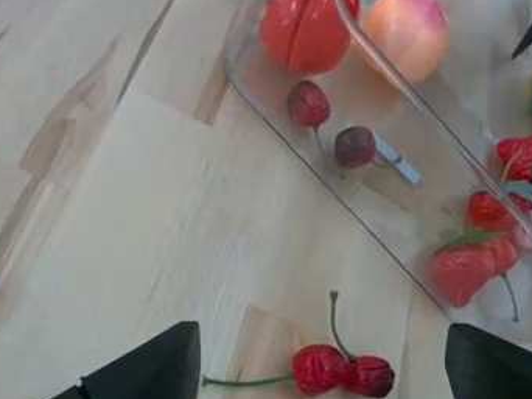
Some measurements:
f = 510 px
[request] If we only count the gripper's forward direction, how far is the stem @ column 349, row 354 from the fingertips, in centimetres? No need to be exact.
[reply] I'd say 12 centimetres.
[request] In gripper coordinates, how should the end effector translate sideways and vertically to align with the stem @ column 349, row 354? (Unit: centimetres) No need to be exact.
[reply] The gripper should go 2 centimetres to the right and 7 centimetres down.
